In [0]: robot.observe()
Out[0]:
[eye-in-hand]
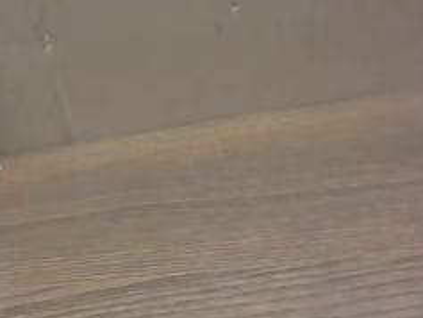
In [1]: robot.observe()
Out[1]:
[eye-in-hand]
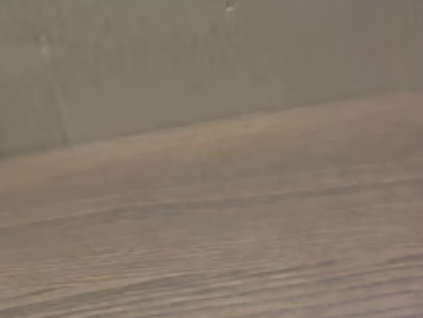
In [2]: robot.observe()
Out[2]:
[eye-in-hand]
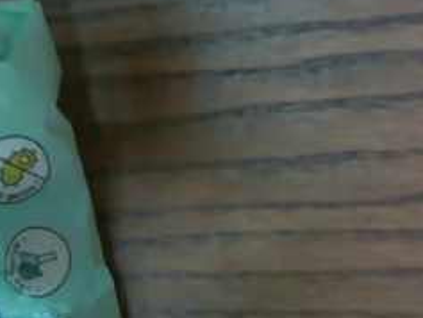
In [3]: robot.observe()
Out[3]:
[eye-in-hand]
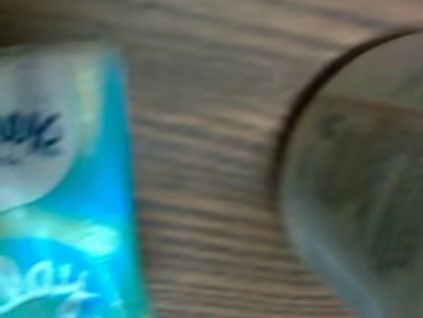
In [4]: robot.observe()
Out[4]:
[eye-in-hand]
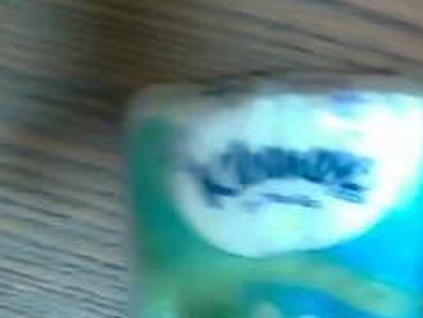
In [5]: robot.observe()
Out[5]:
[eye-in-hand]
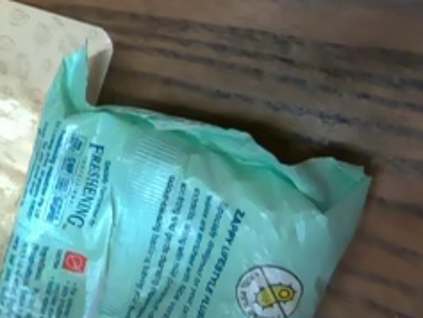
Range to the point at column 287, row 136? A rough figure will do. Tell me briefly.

The point at column 287, row 136 sits about 144 millimetres away.

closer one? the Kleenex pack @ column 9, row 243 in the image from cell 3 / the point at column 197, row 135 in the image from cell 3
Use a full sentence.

I'd say the Kleenex pack @ column 9, row 243 in the image from cell 3.

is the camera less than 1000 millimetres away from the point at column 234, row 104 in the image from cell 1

yes

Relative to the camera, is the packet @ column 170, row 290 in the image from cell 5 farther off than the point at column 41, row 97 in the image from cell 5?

no

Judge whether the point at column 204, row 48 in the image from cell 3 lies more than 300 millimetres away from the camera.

no

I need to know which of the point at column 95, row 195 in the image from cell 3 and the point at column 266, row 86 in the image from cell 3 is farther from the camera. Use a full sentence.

The point at column 266, row 86 in the image from cell 3 sits farther back.

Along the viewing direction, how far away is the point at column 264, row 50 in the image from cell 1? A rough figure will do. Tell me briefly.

Approximately 606 millimetres.

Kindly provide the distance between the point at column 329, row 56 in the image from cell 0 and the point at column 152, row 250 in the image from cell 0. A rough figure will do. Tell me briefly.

Close to 288 millimetres.

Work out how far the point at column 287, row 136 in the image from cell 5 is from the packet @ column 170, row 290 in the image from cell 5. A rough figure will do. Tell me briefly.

Roughly 45 millimetres.

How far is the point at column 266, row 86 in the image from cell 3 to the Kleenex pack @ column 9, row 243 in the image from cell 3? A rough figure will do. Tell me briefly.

Approximately 71 millimetres.

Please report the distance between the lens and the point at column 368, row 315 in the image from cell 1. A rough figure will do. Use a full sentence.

The point at column 368, row 315 in the image from cell 1 sits about 359 millimetres away.

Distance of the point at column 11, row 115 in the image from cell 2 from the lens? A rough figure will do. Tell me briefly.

95 millimetres.

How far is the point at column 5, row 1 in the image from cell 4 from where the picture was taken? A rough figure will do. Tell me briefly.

Its depth is about 107 millimetres.

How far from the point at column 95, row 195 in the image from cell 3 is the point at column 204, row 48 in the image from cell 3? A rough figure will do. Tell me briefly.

About 47 millimetres apart.

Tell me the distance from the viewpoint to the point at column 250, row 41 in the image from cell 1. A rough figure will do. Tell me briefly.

That's 601 millimetres.

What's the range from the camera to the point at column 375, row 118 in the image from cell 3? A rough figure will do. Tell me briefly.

Approximately 118 millimetres.

